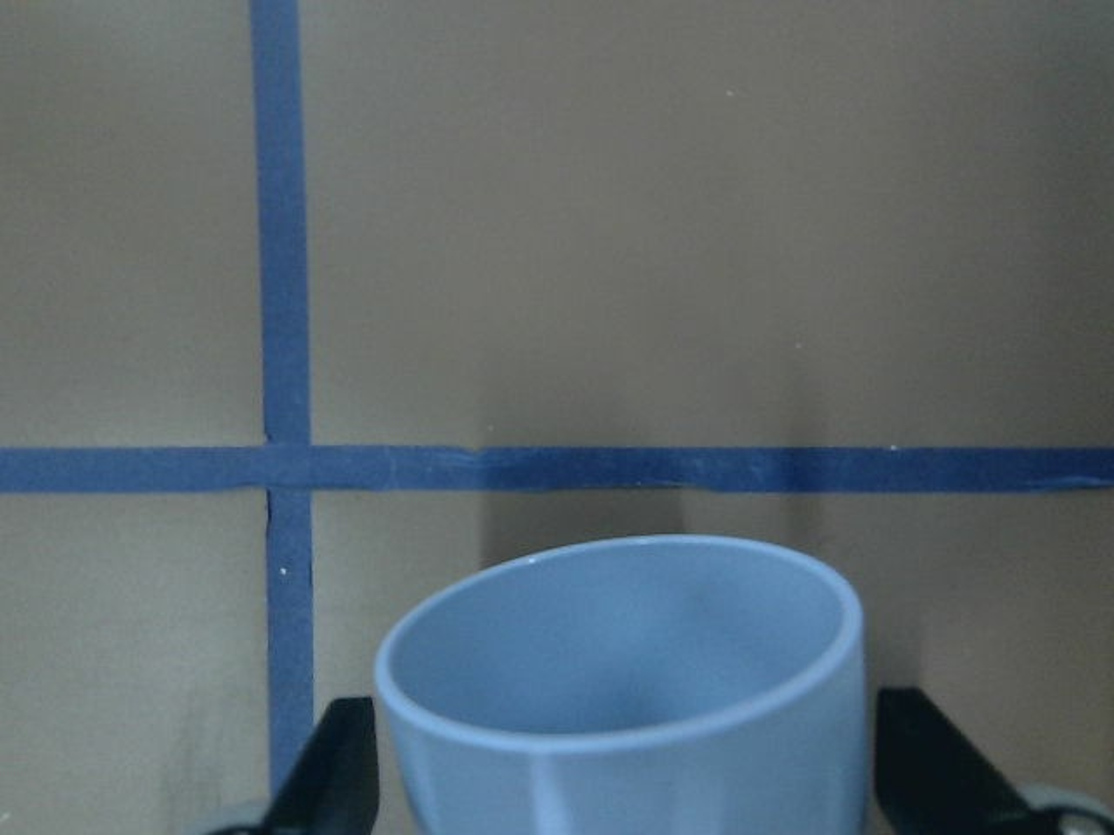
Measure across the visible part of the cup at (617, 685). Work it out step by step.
Physical size ≈ 9.6 cm
Endpoints: (376, 685), (865, 685)
Size in the image = 865 − 376 = 489 px
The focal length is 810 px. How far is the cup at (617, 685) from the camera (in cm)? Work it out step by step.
Distance from the camera = focal length × physical size ÷ size in the image = 810 × 9.6 ÷ 489 = 15.9 cm
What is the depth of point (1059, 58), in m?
0.168
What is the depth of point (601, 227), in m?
0.172
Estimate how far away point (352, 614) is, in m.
0.179
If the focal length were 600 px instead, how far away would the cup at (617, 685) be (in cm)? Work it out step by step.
Distance from the camera = focal length × physical size ÷ size in the image = 600 × 9.6 ÷ 489 = 11.8 cm
